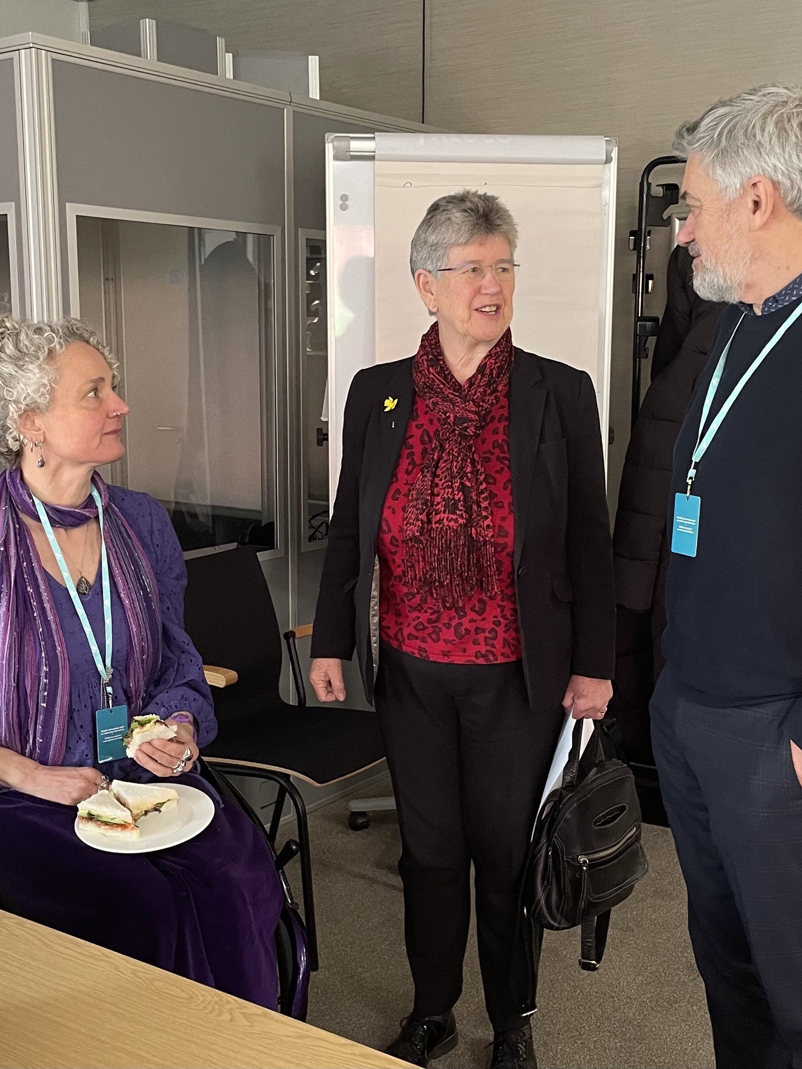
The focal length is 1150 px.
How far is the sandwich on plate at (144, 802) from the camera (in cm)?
184.6
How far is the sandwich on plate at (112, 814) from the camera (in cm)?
178.2
